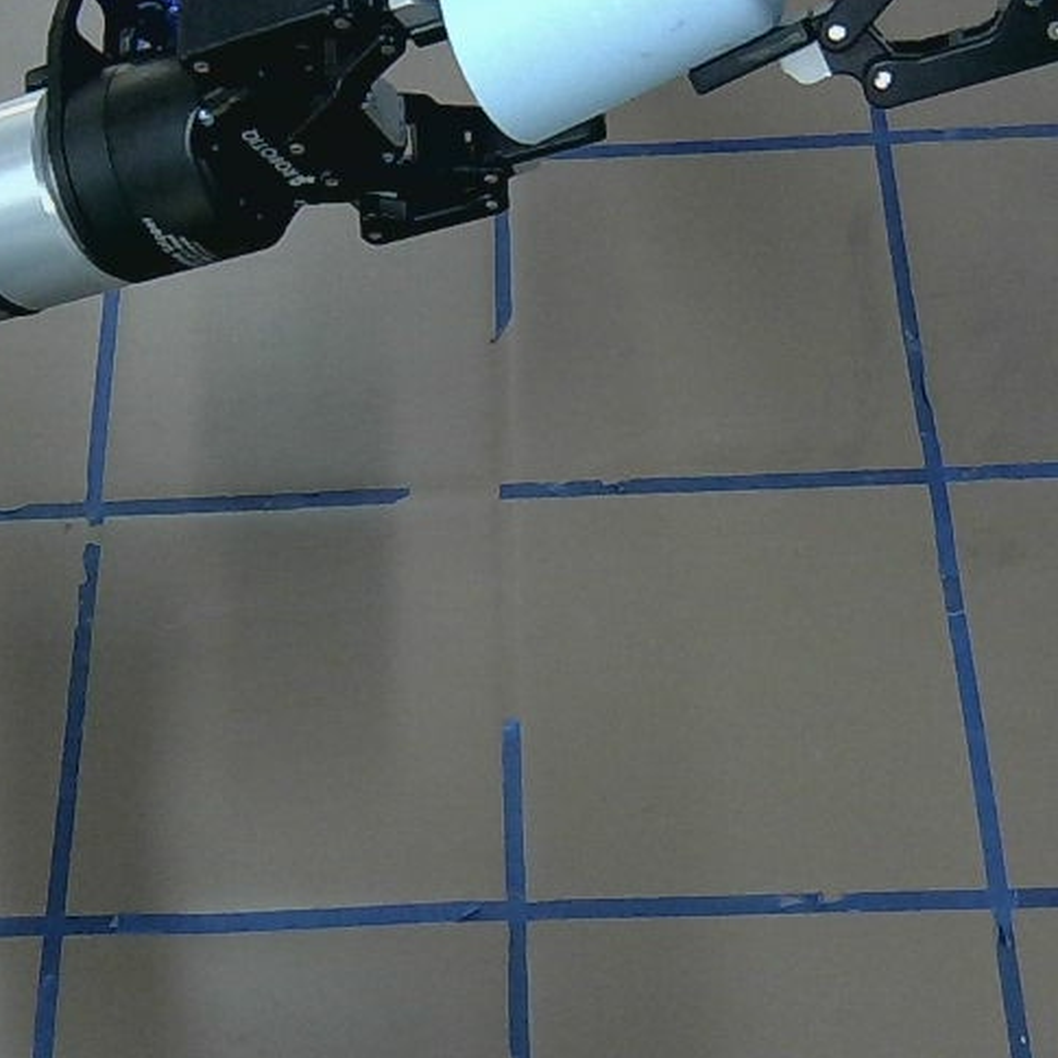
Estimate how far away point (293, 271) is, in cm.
95.2
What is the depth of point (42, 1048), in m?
0.770
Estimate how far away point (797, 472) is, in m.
0.876
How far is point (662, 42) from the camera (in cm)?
43.5
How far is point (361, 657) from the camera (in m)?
0.843
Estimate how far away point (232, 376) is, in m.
0.925
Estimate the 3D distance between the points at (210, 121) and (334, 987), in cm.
45.7
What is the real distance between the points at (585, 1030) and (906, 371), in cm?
42.1
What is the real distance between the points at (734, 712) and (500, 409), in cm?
22.5
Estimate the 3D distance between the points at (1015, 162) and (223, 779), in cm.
61.3
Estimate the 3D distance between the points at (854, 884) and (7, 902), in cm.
44.0
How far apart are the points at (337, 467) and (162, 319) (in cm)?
15.4
